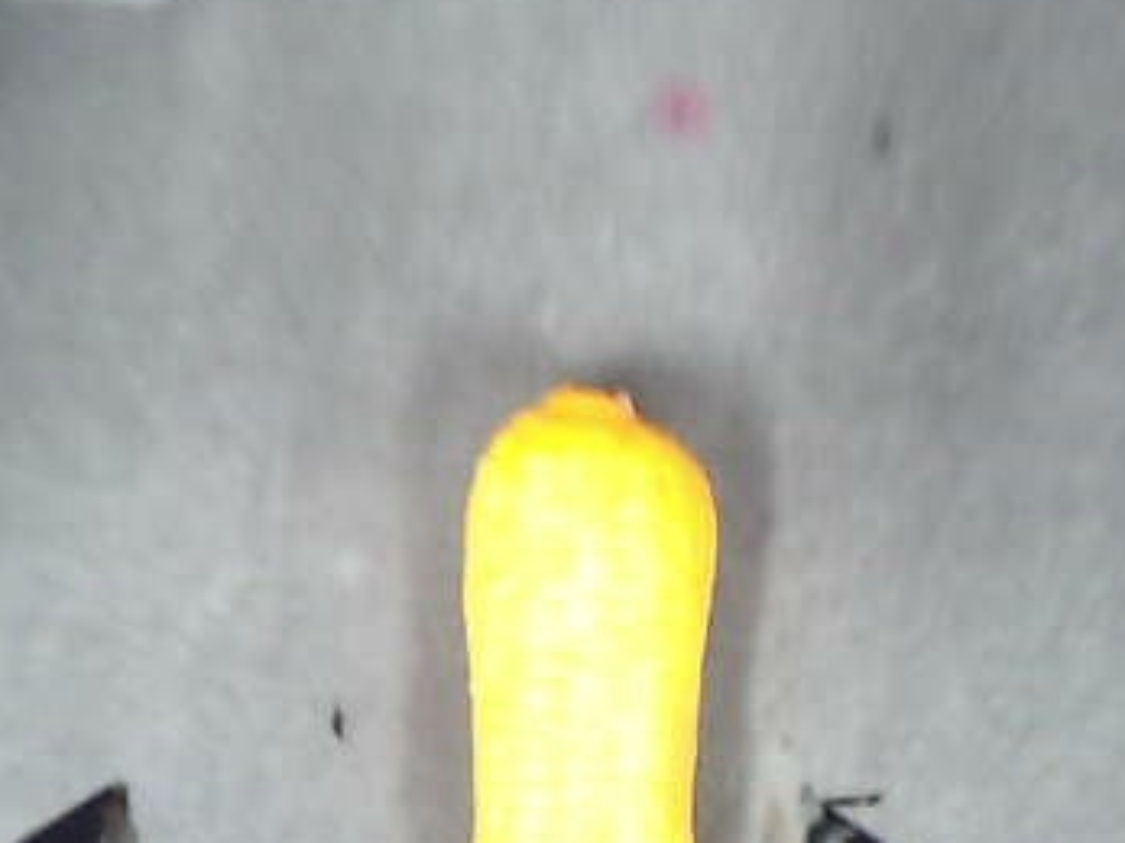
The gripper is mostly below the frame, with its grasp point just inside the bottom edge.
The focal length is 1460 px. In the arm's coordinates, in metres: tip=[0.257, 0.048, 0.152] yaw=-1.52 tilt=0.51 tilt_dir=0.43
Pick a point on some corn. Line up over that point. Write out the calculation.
Corn: at (588, 779)
Going straight down, the gripper lands at: (592, 768)
Error right in the image: about -0.001 m
Error up in the image: about -0.002 m
Image right, in the arm's axes = (cos(yaw), sin(yaw)) = (cos(-1.52), sin(-1.52)) = (0.051, -0.999)
Image up, in the arm's axes = (-sin(yaw), cos(yaw)) = (0.999, 0.051)
Move = error right * image right + error up * image up = -0.001 * (0.051, -0.999) + (-0.002) * (0.999, 0.051) = (-0.002, 0.001) m
Target = tip + move = (0.257, 0.048) + (-0.002, 0.001) = (0.255, 0.049) m
Length of the move = sqrt((-0.002)^2 + 0.001^2) = 0.002 m
Already lined up (within 0.02 m)? 0.002 < 0.02, so yes
